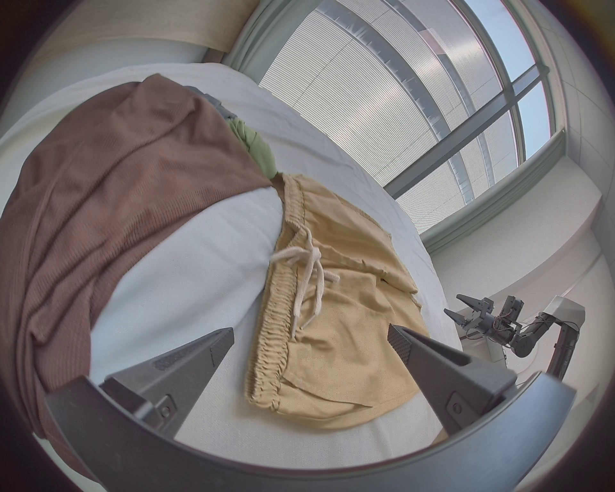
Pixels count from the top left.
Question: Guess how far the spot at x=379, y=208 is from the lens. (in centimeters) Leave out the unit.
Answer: 69.4

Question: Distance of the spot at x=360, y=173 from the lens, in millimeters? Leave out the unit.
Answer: 880

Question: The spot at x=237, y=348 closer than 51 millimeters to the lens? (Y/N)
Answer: N

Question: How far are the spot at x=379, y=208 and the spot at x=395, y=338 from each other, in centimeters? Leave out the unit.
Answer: 70.6

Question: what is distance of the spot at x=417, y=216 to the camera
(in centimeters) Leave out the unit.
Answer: 151.4

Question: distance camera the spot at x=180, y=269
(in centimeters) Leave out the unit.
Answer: 9.5

